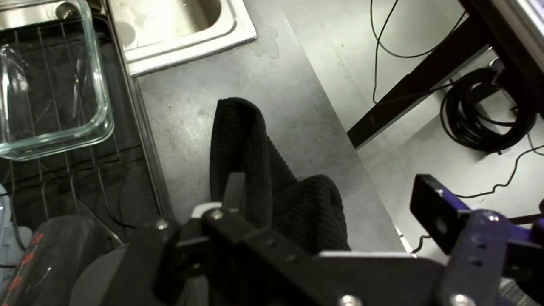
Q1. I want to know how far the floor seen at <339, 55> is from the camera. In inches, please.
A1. The floor seen at <339, 55> sits about 62.7 in away.

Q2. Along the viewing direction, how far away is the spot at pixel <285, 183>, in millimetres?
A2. Depth: 413 mm.

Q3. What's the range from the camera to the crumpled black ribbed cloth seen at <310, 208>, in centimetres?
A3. Roughly 35.2 cm.

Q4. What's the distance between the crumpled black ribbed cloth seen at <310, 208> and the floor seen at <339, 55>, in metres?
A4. My estimate is 1.396 m.

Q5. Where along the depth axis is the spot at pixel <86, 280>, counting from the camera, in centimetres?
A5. The depth is 19.6 cm.

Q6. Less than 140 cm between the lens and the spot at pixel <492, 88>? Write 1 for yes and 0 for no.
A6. 1

